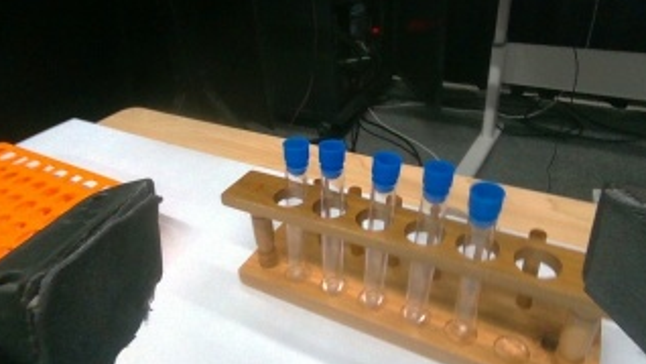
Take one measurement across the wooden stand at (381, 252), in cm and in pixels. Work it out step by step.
True size: about 23.2 cm
Edges: (226, 191), (598, 339)
Size in the image = sqrt((598 - 226)^2 + (339 - 191)^2) = 400 px
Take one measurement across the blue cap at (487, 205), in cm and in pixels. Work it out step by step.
True size: about 2.1 cm
Edges: (487, 184), (487, 226)
Size in the image = 226 - 184 = 42 px
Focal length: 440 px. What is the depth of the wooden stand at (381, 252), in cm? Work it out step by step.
Distance from the camera = focal length * true size / size in the image = 440 * 23.2 / 400 = 25.5 cm
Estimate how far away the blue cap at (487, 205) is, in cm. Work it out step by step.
Distance from the camera = focal length * true size / size in the image = 440 * 2.1 / 42 = 22.0 cm
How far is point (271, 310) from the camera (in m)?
0.319
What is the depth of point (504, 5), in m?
1.458
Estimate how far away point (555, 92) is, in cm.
196.5
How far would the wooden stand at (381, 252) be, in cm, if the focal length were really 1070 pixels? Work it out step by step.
Distance from the camera = focal length * true size / size in the image = 1070 * 23.2 / 400 = 62.1 cm
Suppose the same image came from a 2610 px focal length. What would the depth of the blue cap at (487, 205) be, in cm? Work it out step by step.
Distance from the camera = focal length * true size / size in the image = 2610 * 2.1 / 42 = 130.5 cm
